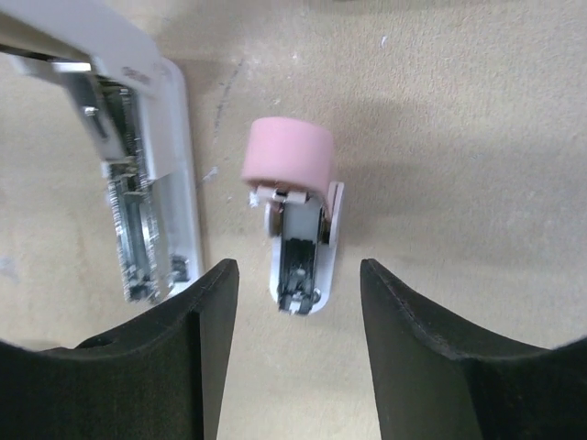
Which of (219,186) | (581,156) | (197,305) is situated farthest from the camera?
(219,186)

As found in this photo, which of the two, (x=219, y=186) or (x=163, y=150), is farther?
(x=219, y=186)

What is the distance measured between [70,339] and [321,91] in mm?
199

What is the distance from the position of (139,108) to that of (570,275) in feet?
0.587

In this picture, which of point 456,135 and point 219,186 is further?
point 219,186

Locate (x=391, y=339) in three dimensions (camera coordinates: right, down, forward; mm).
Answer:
(24, 30, 98)

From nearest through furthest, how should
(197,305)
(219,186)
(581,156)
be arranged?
(197,305) < (581,156) < (219,186)

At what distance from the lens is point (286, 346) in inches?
7.95

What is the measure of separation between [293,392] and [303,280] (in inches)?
3.17

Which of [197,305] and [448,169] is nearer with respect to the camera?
[197,305]

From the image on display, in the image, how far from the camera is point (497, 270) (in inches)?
6.50

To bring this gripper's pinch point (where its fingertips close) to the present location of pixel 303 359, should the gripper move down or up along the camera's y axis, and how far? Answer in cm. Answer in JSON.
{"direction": "down", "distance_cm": 5.4}

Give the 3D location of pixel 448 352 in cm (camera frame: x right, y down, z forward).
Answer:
(2.5, 2.2, 6.4)

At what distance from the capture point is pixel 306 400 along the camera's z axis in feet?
0.697

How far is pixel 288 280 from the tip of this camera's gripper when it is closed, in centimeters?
2.3

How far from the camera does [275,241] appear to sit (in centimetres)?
17.0

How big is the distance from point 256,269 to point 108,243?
3.00 inches

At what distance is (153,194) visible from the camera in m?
0.155

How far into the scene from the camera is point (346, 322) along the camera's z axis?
0.189 metres

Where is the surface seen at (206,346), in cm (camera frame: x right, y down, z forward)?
(-2.2, 3.2, 10.0)

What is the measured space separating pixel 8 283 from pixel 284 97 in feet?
0.621

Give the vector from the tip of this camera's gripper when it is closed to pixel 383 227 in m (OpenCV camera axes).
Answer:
(0.036, -0.014, 0.019)

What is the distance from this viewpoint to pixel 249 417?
22.6 cm

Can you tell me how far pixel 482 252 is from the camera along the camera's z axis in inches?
6.44

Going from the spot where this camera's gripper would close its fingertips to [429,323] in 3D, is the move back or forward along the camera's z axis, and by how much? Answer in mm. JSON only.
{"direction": "back", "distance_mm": 64}

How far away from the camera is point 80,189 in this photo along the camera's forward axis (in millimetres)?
191

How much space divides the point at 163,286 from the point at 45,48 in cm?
9.9
